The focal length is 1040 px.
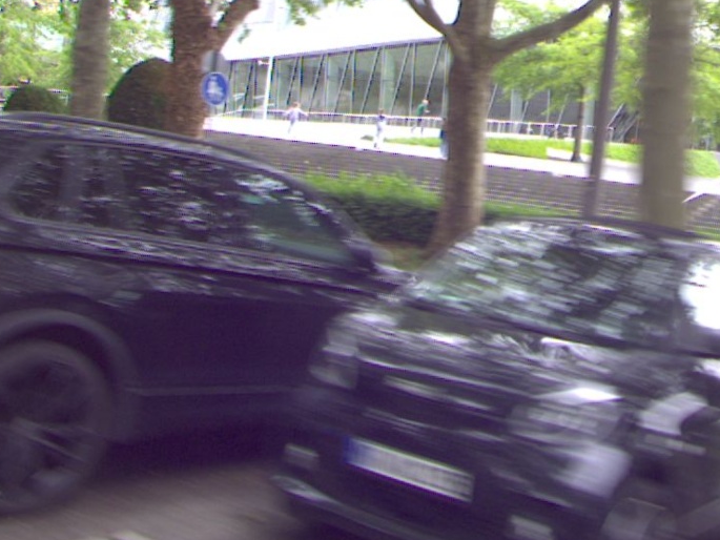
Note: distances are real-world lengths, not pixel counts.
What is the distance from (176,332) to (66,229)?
674 millimetres

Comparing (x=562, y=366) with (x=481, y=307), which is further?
(x=481, y=307)

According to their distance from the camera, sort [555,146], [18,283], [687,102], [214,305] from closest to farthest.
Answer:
[18,283] → [214,305] → [687,102] → [555,146]

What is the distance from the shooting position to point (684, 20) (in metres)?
7.03

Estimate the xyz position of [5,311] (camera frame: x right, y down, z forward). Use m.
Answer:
(-1.37, 0.15, 4.46)

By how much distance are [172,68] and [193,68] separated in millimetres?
436

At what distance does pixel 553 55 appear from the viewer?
4383 centimetres

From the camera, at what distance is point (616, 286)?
5.66 m

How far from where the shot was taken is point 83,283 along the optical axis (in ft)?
15.7

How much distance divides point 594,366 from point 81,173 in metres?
2.47

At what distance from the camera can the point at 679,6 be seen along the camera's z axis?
7.06 metres

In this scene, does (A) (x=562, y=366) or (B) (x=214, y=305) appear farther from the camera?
(B) (x=214, y=305)

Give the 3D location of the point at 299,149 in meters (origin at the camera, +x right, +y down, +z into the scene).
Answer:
(-2.03, -4.10, 37.28)

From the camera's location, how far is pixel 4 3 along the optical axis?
63266 millimetres

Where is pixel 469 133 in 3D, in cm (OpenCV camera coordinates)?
(181, -214, 1689)

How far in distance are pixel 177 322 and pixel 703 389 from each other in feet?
7.93

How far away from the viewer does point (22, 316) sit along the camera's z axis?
14.7 feet

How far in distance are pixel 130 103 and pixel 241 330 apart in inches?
826

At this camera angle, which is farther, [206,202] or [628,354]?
[206,202]

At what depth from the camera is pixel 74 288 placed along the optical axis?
15.2ft

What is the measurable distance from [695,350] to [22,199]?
2.93 meters

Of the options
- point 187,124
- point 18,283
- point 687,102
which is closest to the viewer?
point 18,283

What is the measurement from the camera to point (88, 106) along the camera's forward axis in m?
11.8
